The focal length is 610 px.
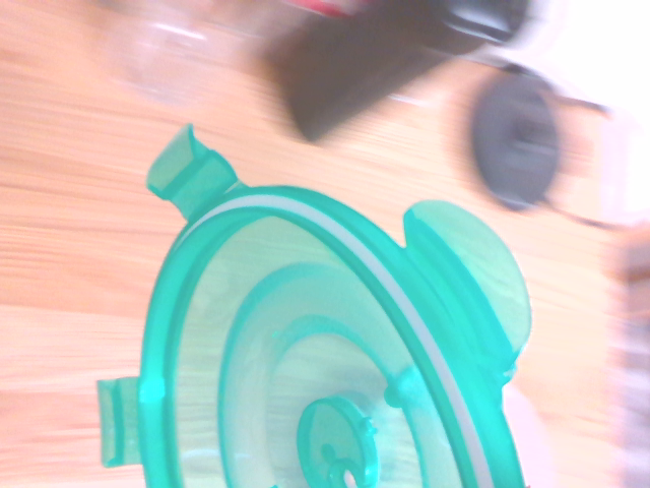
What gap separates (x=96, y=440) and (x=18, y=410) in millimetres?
51

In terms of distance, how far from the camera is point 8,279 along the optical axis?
0.39 meters

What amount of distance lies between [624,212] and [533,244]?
153 mm

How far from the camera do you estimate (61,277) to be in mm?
409

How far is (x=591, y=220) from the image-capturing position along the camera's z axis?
2.213 ft

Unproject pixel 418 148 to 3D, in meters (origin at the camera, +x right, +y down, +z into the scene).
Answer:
(0.087, -0.084, 0.580)

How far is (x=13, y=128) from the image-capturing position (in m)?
0.41

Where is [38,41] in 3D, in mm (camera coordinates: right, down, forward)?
(-200, -137, 432)

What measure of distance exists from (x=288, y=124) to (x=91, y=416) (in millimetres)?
269

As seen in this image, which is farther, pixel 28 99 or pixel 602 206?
pixel 602 206

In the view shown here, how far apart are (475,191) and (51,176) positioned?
0.38 meters

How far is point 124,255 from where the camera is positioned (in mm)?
430

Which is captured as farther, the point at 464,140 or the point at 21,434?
the point at 464,140

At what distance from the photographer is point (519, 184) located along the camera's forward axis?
0.63 meters

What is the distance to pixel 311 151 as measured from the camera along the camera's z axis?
20.56 inches

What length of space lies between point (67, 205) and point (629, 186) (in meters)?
0.60

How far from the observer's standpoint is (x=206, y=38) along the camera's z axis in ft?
1.62

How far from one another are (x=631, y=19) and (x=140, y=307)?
0.57 m

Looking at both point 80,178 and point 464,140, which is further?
point 464,140

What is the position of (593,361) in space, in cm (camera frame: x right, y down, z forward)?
(27.3, 12.6, 63.4)

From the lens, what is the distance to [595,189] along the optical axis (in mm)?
687
